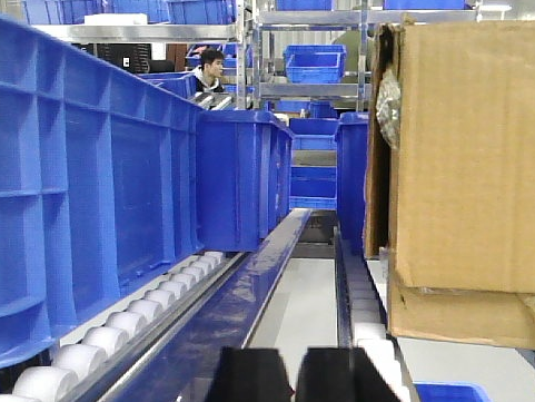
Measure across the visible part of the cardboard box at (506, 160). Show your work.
Actual size: about 19.3 cm
Endpoints: (506, 21), (506, 346)
Size in the image = 346 - 21 = 325 px
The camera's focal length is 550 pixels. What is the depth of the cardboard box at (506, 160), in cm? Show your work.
Depth = focal length * actual size / size in the image = 550 * 19.3 / 325 = 32.7 cm
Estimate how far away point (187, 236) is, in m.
0.607
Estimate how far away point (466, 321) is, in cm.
34.2
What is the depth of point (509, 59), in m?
0.315
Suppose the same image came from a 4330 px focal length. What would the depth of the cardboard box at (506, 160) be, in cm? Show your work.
Depth = focal length * actual size / size in the image = 4330 * 19.3 / 325 = 257.1 cm
